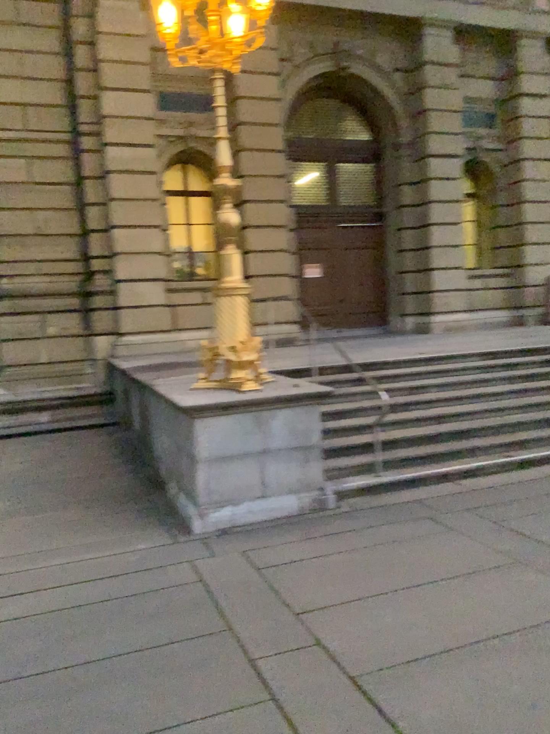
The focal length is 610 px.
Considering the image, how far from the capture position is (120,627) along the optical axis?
3.62m

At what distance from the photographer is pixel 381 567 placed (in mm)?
4270

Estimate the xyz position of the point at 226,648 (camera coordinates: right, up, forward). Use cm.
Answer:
(-26, -159, 335)

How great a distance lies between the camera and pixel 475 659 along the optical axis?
3086mm

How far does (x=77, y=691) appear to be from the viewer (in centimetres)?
302

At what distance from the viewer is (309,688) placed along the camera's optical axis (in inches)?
116

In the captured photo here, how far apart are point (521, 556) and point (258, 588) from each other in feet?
6.09

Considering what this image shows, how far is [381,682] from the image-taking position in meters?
2.95

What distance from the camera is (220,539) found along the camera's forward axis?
196 inches

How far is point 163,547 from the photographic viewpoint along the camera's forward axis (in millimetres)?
4863

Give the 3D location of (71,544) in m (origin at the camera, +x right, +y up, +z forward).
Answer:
(-1.65, -1.51, 4.97)

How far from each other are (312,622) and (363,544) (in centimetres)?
121

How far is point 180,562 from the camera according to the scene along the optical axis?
4.57m

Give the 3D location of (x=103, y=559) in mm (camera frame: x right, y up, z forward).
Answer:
(-1309, -1534, 4676)
